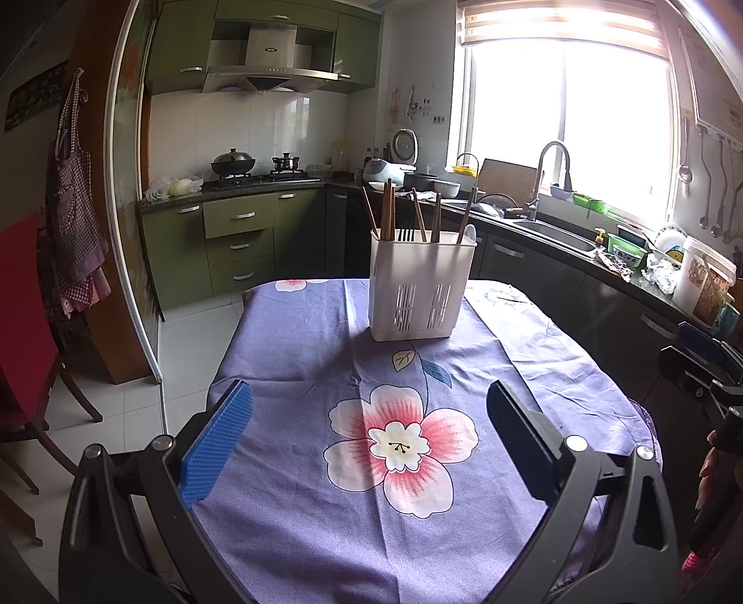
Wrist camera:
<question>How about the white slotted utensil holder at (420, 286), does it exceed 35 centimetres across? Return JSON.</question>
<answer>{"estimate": false}</answer>
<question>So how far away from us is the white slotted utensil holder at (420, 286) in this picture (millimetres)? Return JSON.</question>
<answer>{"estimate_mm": 390}</answer>
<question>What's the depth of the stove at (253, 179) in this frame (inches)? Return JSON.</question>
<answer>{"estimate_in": 68.5}</answer>
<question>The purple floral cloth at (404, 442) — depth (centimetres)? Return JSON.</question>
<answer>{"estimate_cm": 27.5}</answer>
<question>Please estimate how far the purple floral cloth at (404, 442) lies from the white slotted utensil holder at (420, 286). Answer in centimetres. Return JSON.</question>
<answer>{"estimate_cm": 20.7}</answer>
